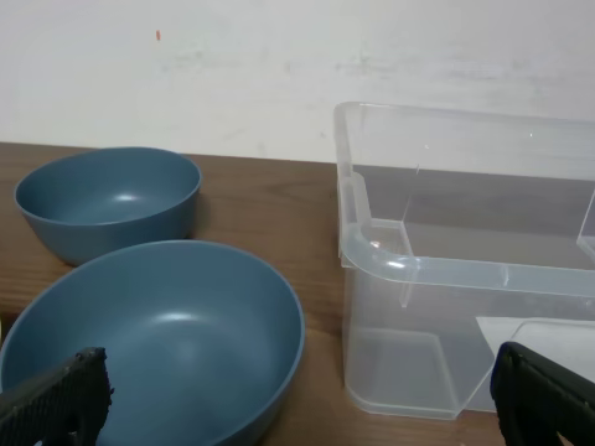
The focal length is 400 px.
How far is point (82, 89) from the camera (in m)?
0.567
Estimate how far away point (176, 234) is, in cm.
38.2
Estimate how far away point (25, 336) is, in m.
0.228
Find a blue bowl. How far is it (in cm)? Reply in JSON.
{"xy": [107, 200], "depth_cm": 46.1}
